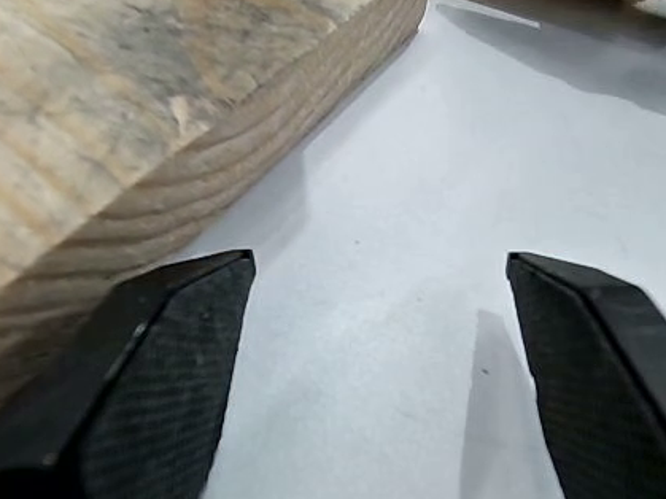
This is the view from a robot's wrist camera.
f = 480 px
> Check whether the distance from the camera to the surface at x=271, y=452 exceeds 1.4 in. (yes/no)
Yes
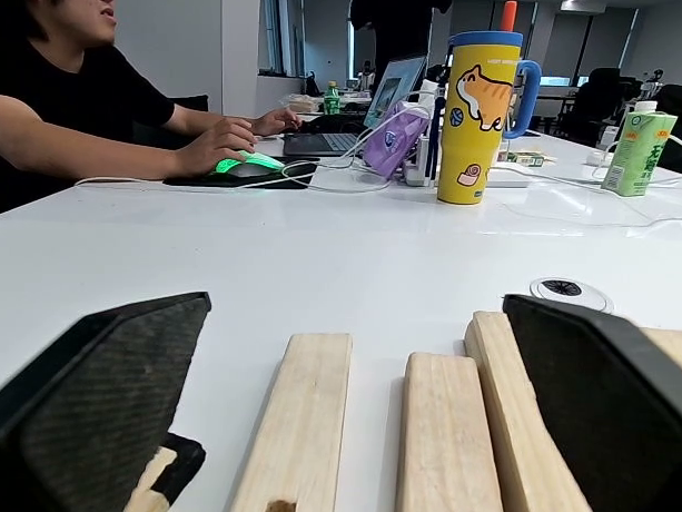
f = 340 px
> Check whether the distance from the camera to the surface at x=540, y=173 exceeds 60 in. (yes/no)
No
